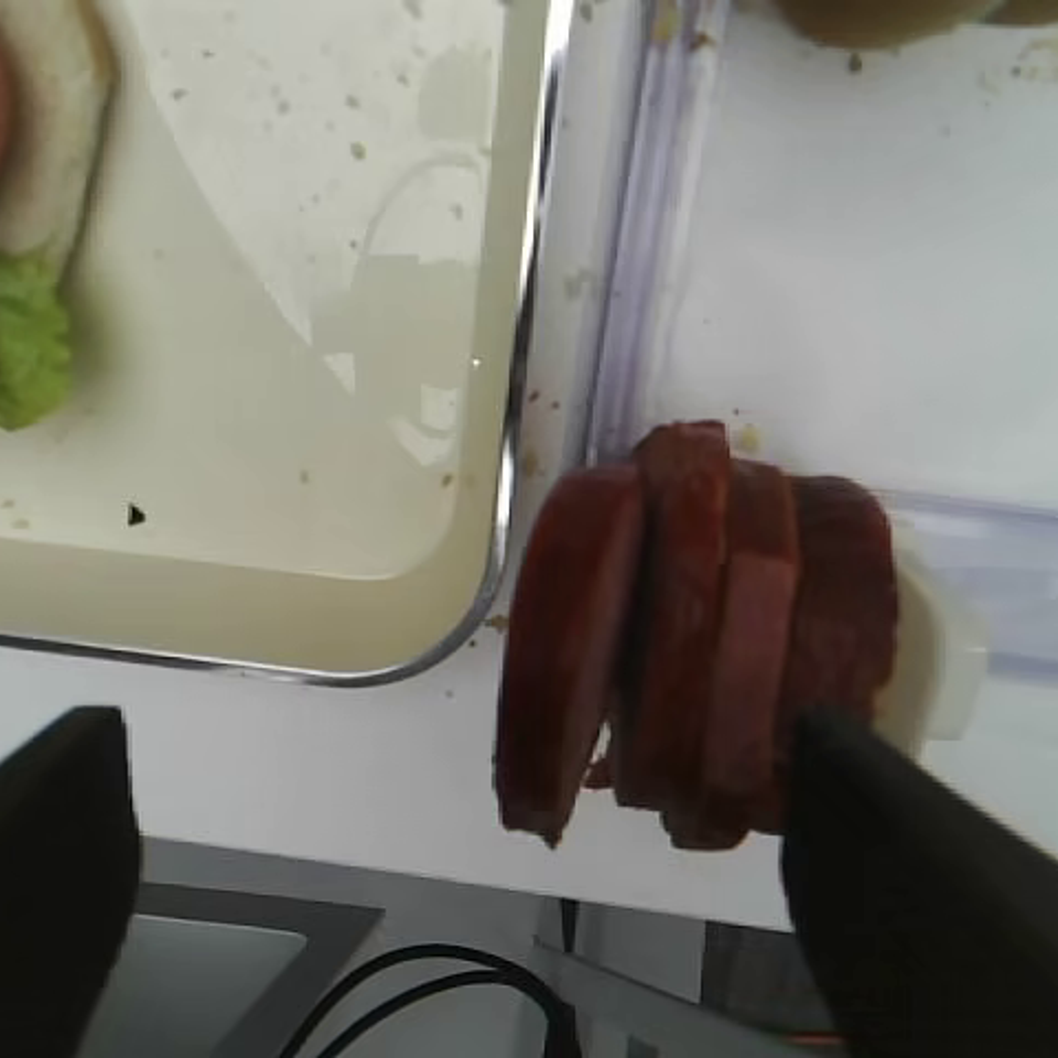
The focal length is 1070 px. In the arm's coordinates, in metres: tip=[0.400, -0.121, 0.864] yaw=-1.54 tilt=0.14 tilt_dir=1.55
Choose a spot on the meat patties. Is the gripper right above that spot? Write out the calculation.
Meat patties: pixel (702, 640)
Spot straight below the gripper: (479, 708)
Gap right in the image: about 0.028 m
Gap up in the image: about 0.002 m
Image right, in the arm's axes = (cos(yaw), sin(yaw)) = (cos(-1.54), sin(-1.54)) = (0.031, -1.000)
Image up, in the arm's axes = (-sin(yaw), cos(yaw)) = (1.000, 0.031)
Move = gap right * image right + gap up * image up = 0.028 * (0.031, -1.000) + 0.002 * (1.000, 0.031) = (0.003, -0.028) m
New position = tip + move = (0.400, -0.121) + (0.003, -0.028) = (0.403, -0.149) m
Distance to move = sqrt(0.003^2 + (-0.028)^2) = 0.028 m
Lined up (within 0.02 m)? 0.028 >= 0.02, so no
